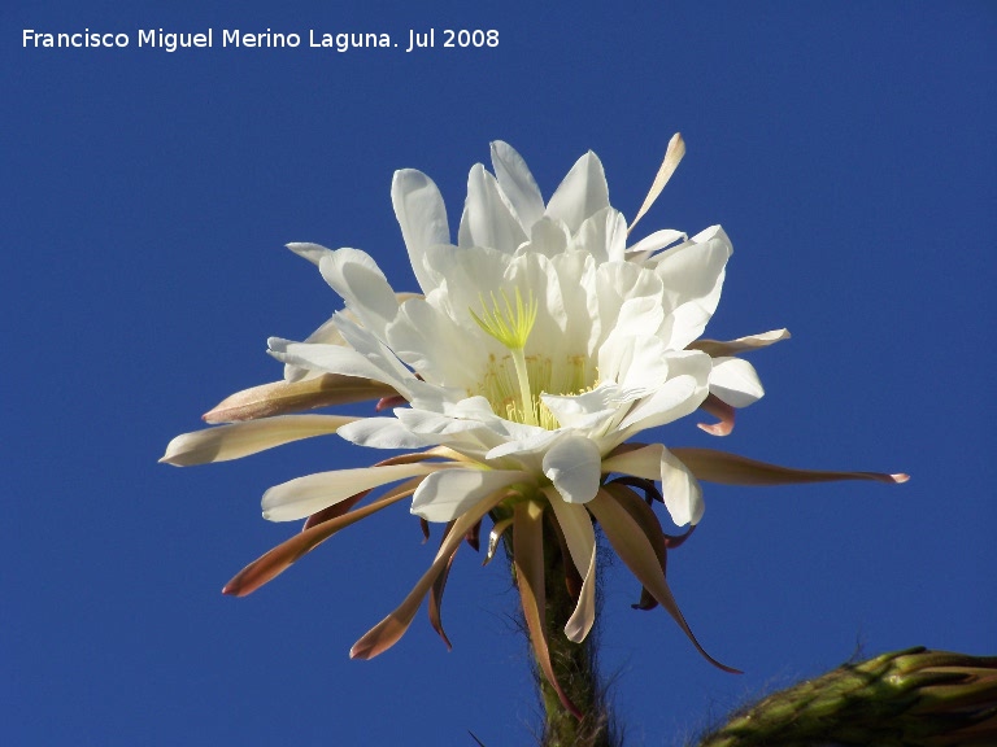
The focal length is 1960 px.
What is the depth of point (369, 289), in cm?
49.1
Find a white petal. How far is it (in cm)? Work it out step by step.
Position in the image: (248, 438)
Edges: (160, 459), (355, 418)
Span in the image = sqrt((355 - 160)^2 + (459 - 418)^2) = 199 px
Physical span ≈ 5.0 cm
Distance = focal length * physical span / span in the image = 1960 * 5.0 / 199 = 49.2 cm
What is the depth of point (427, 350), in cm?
49.0
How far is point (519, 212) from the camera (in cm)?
51.1
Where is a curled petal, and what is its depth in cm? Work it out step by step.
Position in the image: (762, 470)
Edges: (671, 451), (905, 480)
Span in the image = sqrt((905 - 671)^2 + (480 - 451)^2) = 236 px
Physical span ≈ 5.6 cm
Distance = focal length * physical span / span in the image = 1960 * 5.6 / 236 = 46.5 cm
